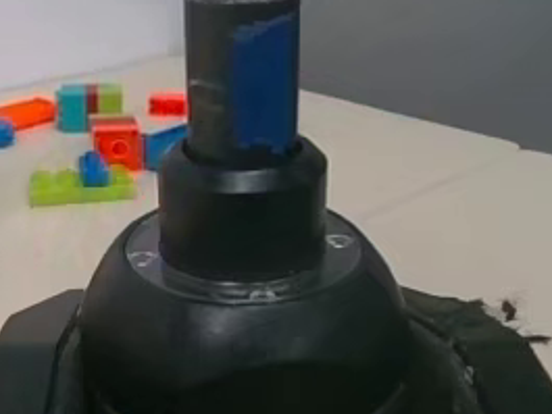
<question>Check whether the distance from the camera to point column 375, row 317 exceeds 4 cm. Write 1 for yes and 0 for no.</question>
<answer>1</answer>
<question>Check whether the distance from the camera to point column 53, row 88 exceeds 40 cm. Write 1 for yes and 0 for no.</question>
<answer>1</answer>
<question>Check whether the distance from the camera to point column 338, row 238 exceeds 4 cm. Write 1 for yes and 0 for no.</question>
<answer>1</answer>
<question>Check whether the distance from the camera to point column 61, row 354 exceeds 10 cm. Write 1 for yes and 0 for no.</question>
<answer>0</answer>
<question>Check whether the distance from the camera to point column 86, row 400 exceeds 5.4 cm. Write 1 for yes and 0 for no.</question>
<answer>1</answer>
